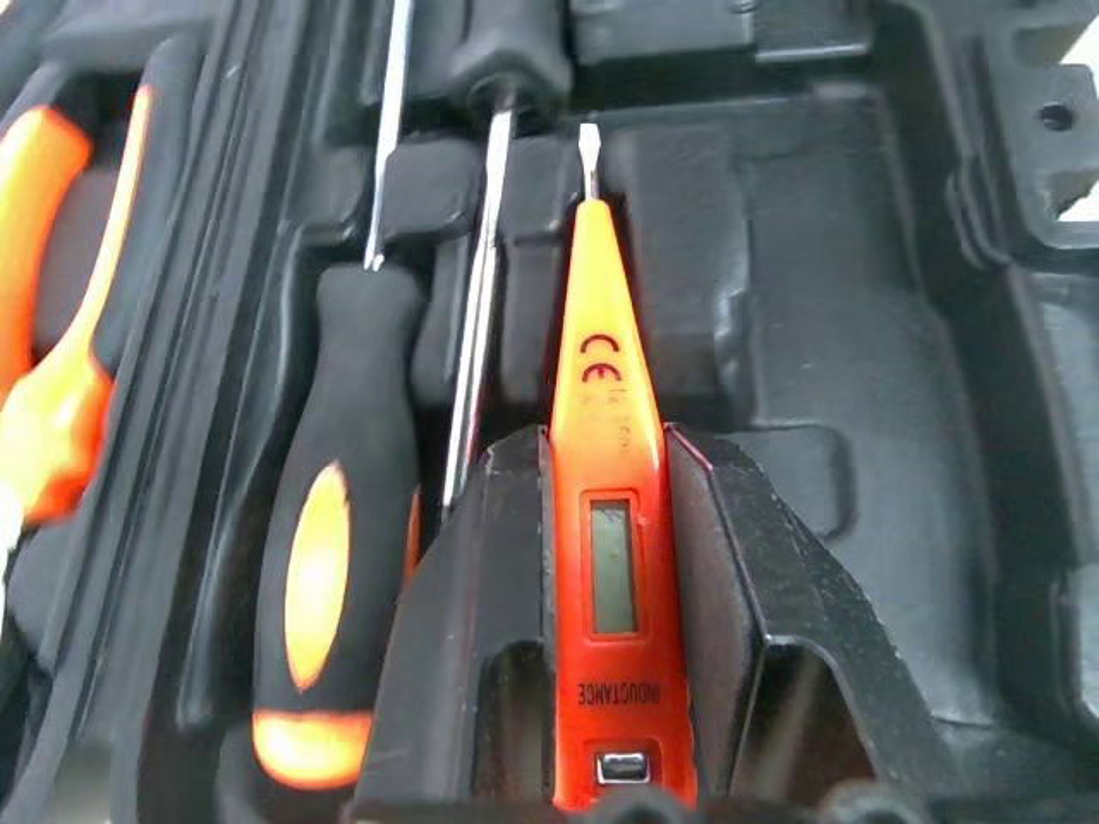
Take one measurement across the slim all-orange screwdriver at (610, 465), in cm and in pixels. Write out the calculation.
Physical span ≈ 1.5 cm
Endpoints: (554, 467), (665, 465)
Span in the image = √((665 − 554)² + (467 − 465)²) = 111 px
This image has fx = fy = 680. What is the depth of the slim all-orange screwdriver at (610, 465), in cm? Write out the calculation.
Distance from the camera = focal length × physical span ÷ span in the image = 680 × 1.5 ÷ 111 = 9.2 cm
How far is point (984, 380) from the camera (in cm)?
10.3
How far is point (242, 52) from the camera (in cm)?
13.5
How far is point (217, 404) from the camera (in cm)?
10.8
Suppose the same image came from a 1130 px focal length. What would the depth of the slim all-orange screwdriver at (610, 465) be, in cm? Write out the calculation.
Distance from the camera = focal length × physical span ÷ span in the image = 1130 × 1.5 ÷ 111 = 15.3 cm
